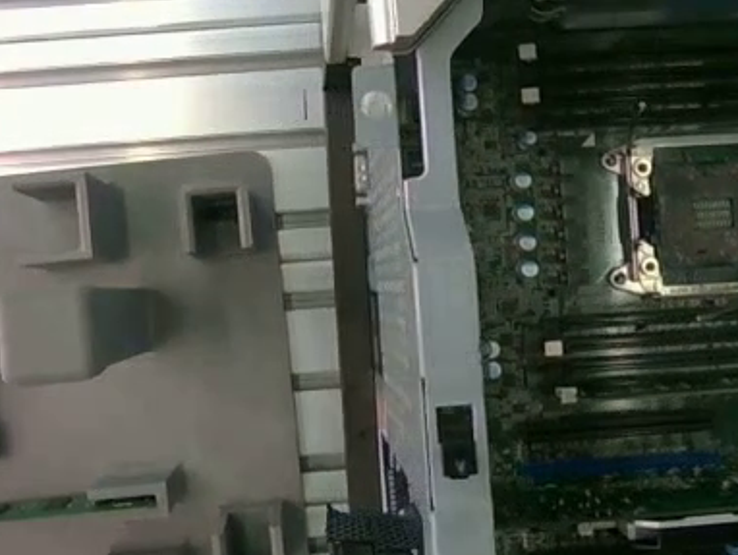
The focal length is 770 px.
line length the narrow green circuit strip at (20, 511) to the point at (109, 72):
0.21 m
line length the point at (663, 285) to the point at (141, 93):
0.27 m
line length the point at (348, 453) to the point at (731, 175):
0.22 m
